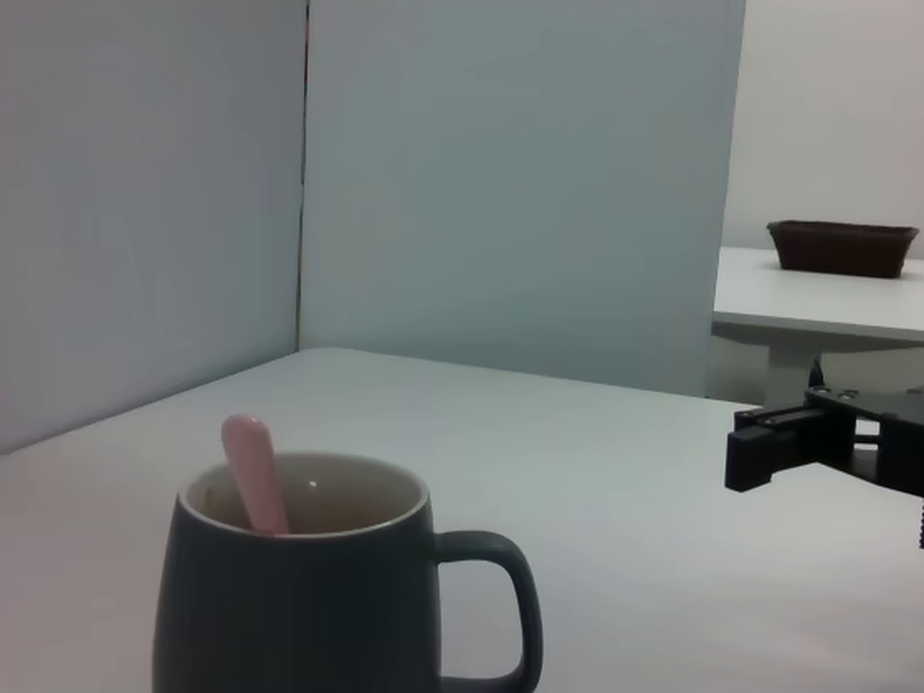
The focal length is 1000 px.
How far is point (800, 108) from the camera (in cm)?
243.9
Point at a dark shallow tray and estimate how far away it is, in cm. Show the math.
Position in the image: (843, 247)
Opposite edges: (774, 244), (906, 253)
Size in pixels = sqrt((906 - 774)^2 + (253 - 244)^2) = 132 px
Real size: about 24.4 cm
Distance = focal length * real size / size in pixels = 1000 * 24.4 / 132 = 184.8 cm
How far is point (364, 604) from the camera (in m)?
0.289
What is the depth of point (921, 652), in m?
0.416
